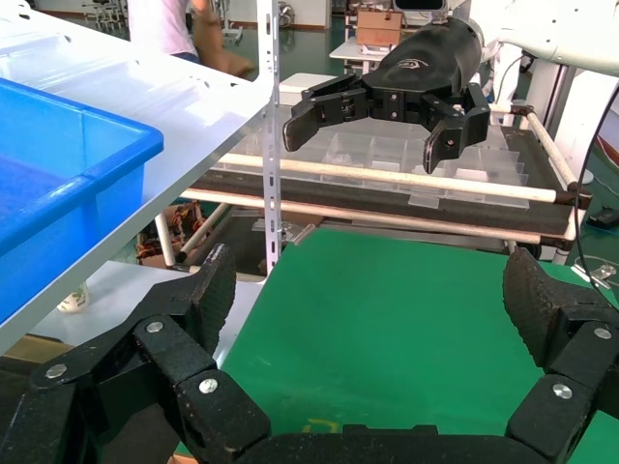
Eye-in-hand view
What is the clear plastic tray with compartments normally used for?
Sorting and storing small items
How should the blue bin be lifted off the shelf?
Grip its rim and keep it level
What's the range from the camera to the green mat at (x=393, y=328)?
Around 0.624 m
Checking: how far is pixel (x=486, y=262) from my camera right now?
Around 0.750 m
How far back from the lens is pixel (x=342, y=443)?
Around 0.071 m
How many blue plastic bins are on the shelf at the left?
One
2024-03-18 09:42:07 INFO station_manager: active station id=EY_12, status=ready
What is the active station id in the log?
EY_12
